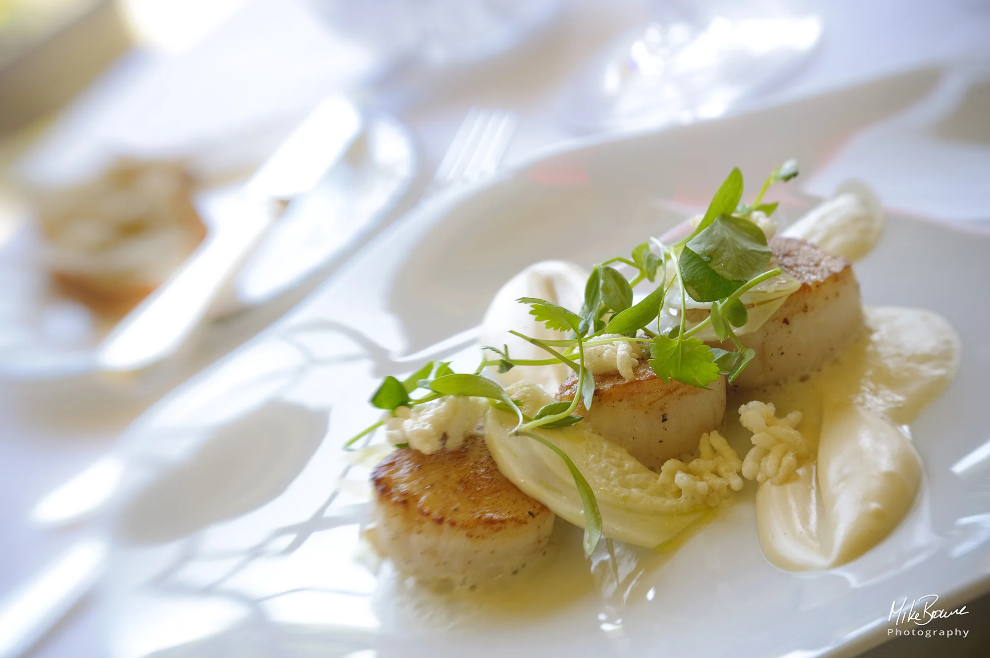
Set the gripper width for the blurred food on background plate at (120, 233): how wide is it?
Probably around 2.4 in.
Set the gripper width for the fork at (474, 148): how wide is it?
Probably around 0.8 in.
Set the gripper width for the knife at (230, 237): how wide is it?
Probably around 0.9 in.
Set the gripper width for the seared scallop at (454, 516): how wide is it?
Probably around 1.4 in.
